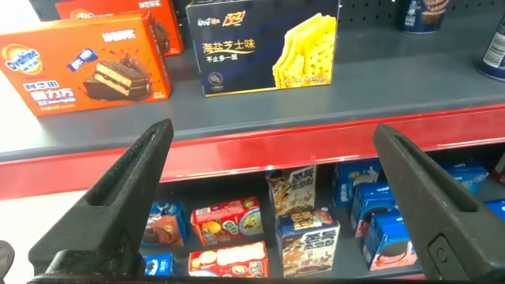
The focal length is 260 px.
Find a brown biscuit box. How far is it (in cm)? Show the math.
Location: (308, 228)
Edge pixels: (279, 247), (337, 237)
Apparent size = √((337 - 279)² + (247 - 237)²) = 59 px
Real size ≈ 11.2 cm
Depth = focal length · real size / apparent size = 260 · 11.2 / 59 = 49.4 cm
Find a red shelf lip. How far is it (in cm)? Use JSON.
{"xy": [256, 151], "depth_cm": 27.0}
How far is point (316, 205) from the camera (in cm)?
67.2
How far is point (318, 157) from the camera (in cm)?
27.6
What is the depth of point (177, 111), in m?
0.304
